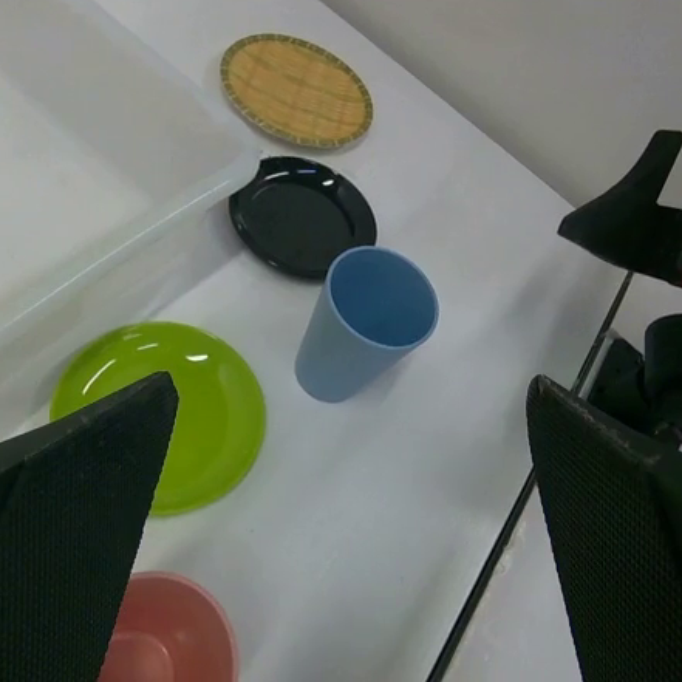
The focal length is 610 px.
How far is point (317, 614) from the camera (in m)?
0.42
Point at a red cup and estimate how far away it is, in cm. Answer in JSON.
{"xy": [173, 634], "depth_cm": 32.9}
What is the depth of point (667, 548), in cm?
7.9
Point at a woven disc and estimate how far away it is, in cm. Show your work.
Position in the image: (286, 85)
Opposite edges: (221, 61), (370, 120)
Size in the image = √((370 − 221)² + (120 − 61)²) = 160 px
True size ≈ 17.8 cm
Distance = focal length × true size / size in the image = 610 × 17.8 / 160 = 67.9 cm
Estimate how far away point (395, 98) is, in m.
0.78
